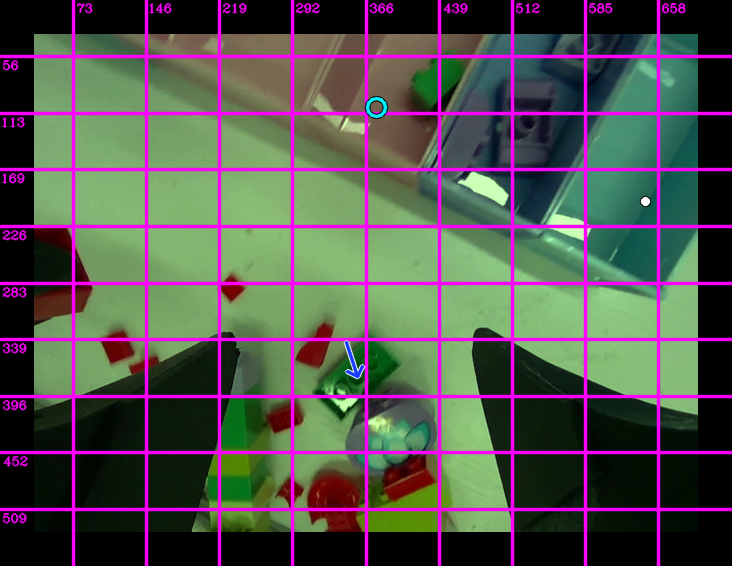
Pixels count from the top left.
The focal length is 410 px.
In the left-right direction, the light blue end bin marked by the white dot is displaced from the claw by 20 centimeters right.
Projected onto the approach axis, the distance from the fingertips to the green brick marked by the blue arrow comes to 6 centimeters.
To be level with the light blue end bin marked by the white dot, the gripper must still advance 14 centimeters.
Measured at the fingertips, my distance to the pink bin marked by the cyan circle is 21 centimeters.
